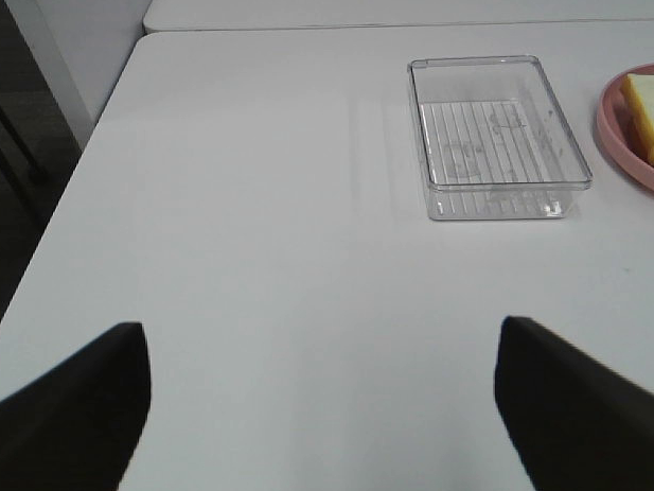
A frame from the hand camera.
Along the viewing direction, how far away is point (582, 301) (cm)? About 41.9 cm from the camera.
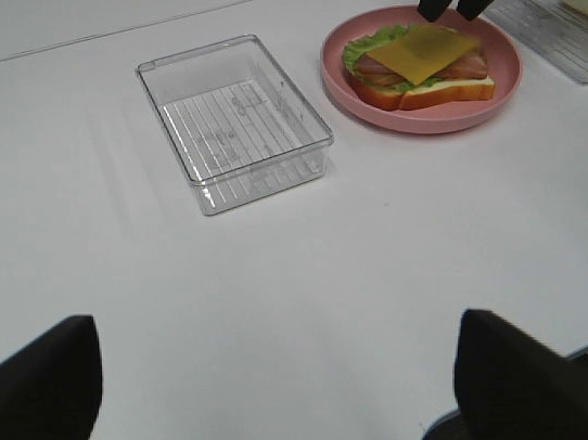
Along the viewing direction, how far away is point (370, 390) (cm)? About 37.2 cm from the camera.
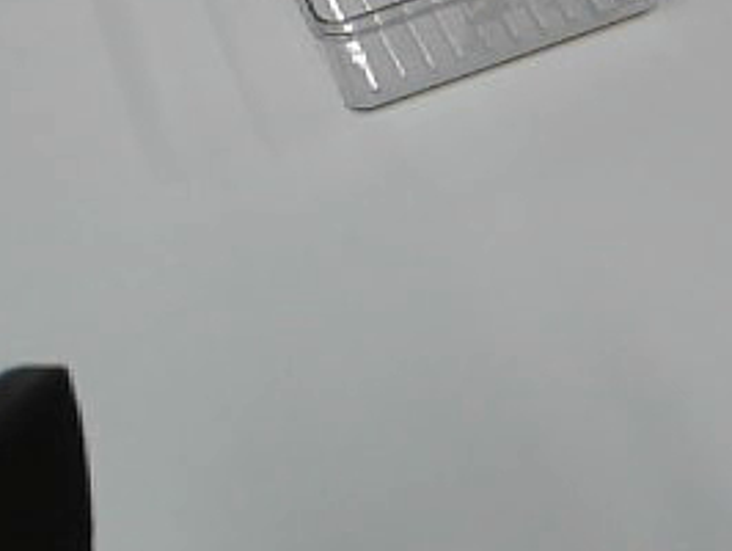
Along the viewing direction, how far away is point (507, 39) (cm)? About 47.5 cm from the camera.
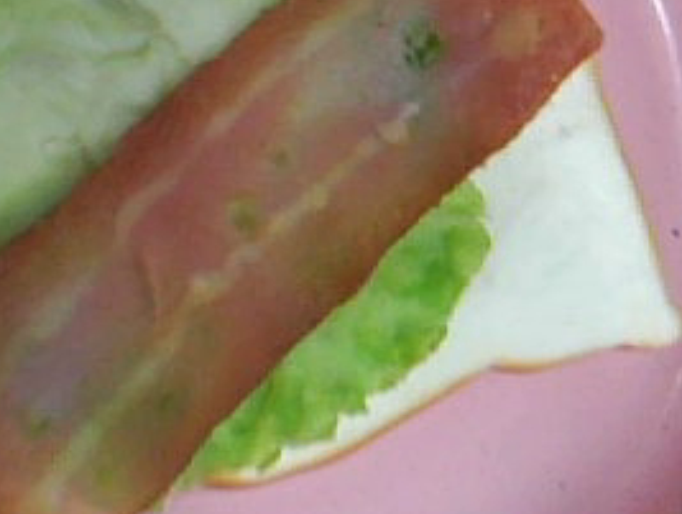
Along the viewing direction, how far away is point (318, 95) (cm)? About 20.1 cm from the camera.
